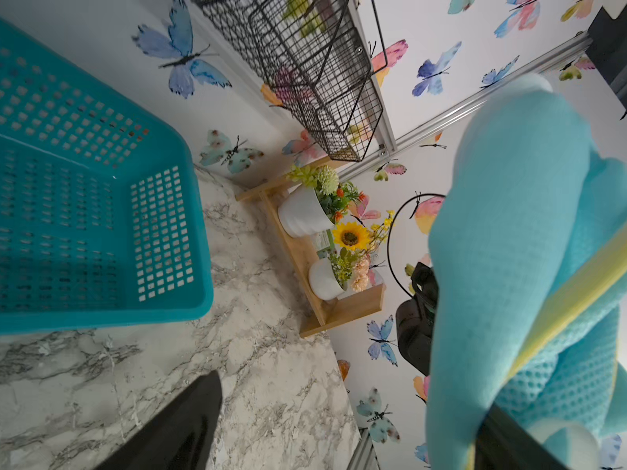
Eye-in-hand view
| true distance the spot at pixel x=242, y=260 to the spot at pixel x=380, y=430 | 650 mm |
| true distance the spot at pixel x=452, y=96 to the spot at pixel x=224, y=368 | 826 mm |
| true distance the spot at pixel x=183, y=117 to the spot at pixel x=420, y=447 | 971 mm |
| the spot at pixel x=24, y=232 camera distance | 291 mm |
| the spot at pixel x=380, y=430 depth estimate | 782 mm |
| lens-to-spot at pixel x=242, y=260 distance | 588 mm |
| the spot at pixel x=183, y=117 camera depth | 493 mm |
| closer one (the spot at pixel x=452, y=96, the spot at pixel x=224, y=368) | the spot at pixel x=224, y=368 |
